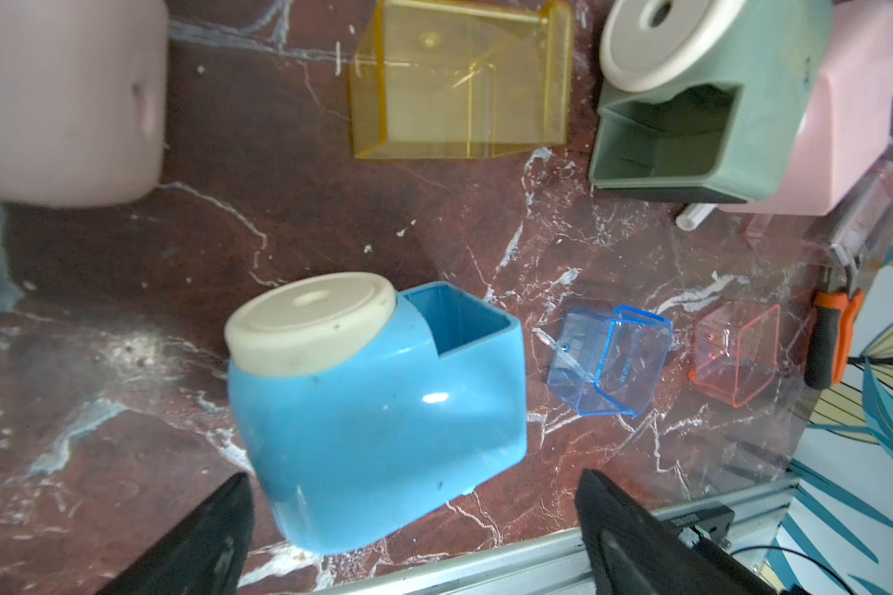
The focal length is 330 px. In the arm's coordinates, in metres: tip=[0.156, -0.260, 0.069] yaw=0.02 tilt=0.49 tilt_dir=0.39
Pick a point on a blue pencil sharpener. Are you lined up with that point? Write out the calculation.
Blue pencil sharpener: pixel (378, 411)
Going straight down, the gripper lands at: (416, 484)
Gap right in the image ~ -0.010 m
Gap up in the image ~ 0.024 m
Image right, in the arm's axes = (cos(yaw), sin(yaw)) = (cos(0.02), sin(0.02)) = (1.000, 0.020)
Image up, in the arm's axes = (-sin(yaw), cos(yaw)) = (-0.020, 1.000)
Move = gap right * image right + gap up * image up = -0.010 * (1.000, 0.020) + 0.024 * (-0.020, 1.000) = (-0.010, 0.024) m
Goal = tip + move = (0.156, -0.260) + (-0.010, 0.024) = (0.146, -0.236) m
Length of the move = sqrt((-0.010)**2 + 0.024**2) = 0.026 m
Lined up (within 0.02 m)? 0.026 >= 0.02, so no
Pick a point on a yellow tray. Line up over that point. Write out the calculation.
Yellow tray: pixel (462, 83)
Going straight down, the gripper lands at: (416, 484)
Gap right in the image ~ 0.021 m
Gap up in the image ~ 0.101 m
Image right, in the arm's axes = (cos(yaw), sin(yaw)) = (cos(0.02), sin(0.02)) = (1.000, 0.020)
Image up, in the arm's axes = (-sin(yaw), cos(yaw)) = (-0.020, 1.000)
Move = gap right * image right + gap up * image up = 0.021 * (1.000, 0.020) + 0.101 * (-0.020, 1.000) = (0.019, 0.101) m
Goal = tip + move = (0.156, -0.260) + (0.019, 0.101) = (0.175, -0.159) m
Length of the move = sqrt(0.019**2 + 0.101**2) = 0.103 m
Lined up before the move (within 0.02 m)? 0.103 >= 0.02, so no
